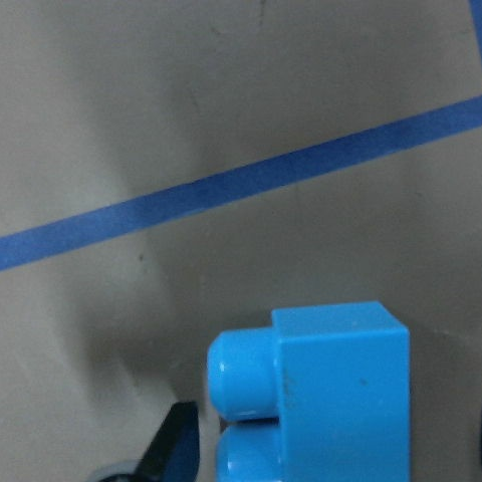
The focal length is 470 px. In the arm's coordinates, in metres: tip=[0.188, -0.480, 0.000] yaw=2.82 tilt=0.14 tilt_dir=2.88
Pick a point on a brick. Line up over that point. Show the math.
Brick: pixel (324, 393)
Going straight down, the gripper lands at: (343, 409)
Offset right in the picture ≈ -0.010 m
Offset up in the picture ≈ 0.018 m
Picture right, in the arm's axes = (cos(yaw), sin(yaw)) = (cos(2.82), sin(2.82)) = (-0.949, 0.316)
Picture up, in the arm's axes = (-sin(yaw), cos(yaw)) = (-0.316, -0.949)
Move = offset right × picture right + offset up × picture up = -0.010 × (-0.949, 0.316) + 0.018 × (-0.316, -0.949) = (0.004, -0.020) m
Target = tip + move = (0.188, -0.480) + (0.004, -0.020) = (0.192, -0.500) m
Distance to move = √(0.004² + (-0.020)²) = 0.02040 m
Lined up to begin with (within 0.02 m)? 0.02040 ≥ 0.02, so no
